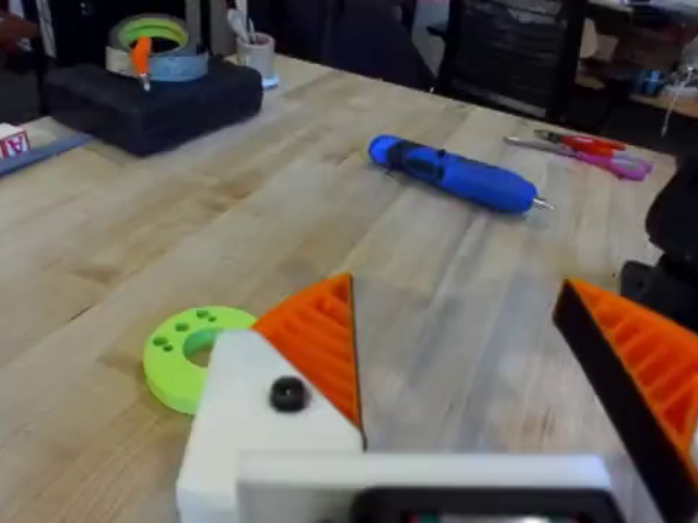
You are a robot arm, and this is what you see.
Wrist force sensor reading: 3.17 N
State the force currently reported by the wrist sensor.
3.17 N
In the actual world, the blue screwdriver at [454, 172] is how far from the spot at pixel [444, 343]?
about 256 mm
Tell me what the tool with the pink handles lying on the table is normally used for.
Cutting things like paper
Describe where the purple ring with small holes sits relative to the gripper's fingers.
The ring with small holes is lime green, not purple, and it sits beside the left finger.
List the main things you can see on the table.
Electric screwdriver, scissors, green ring, black case, tape rolls, cup
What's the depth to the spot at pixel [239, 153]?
about 652 mm
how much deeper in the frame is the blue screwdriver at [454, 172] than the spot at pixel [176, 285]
about 177 mm
